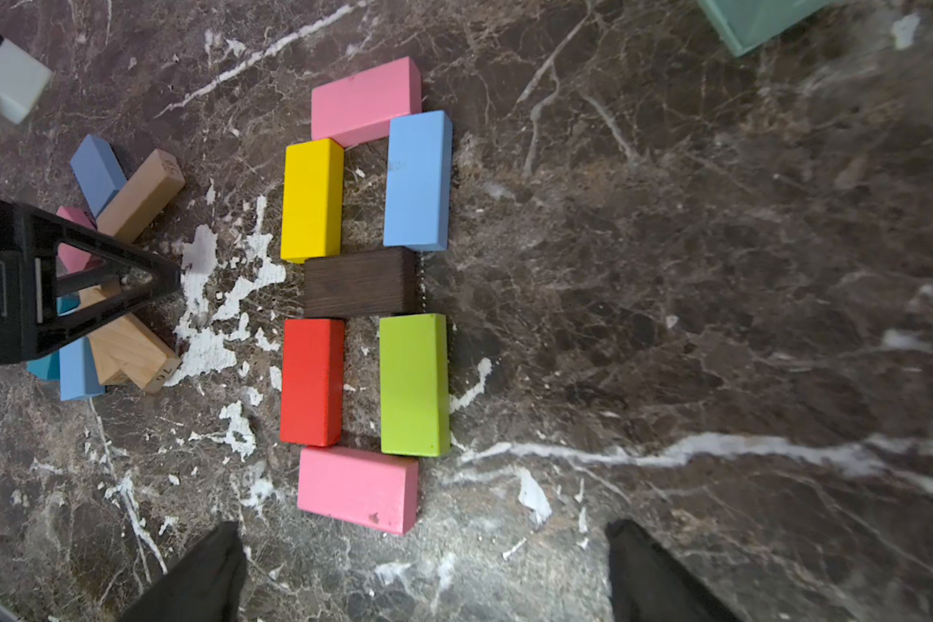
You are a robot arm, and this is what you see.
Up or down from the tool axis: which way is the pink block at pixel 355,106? up
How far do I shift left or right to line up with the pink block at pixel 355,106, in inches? left: 1.5
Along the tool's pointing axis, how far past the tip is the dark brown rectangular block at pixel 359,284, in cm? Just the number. 12.9
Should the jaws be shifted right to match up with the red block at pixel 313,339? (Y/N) N.
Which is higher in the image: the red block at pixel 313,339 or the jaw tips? The red block at pixel 313,339.
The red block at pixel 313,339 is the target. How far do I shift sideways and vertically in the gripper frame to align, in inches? left: 2.3, down: 0.9
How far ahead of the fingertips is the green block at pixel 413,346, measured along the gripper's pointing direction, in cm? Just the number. 10.3
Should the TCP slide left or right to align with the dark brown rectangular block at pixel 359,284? left
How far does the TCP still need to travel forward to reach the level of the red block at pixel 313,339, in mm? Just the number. 124
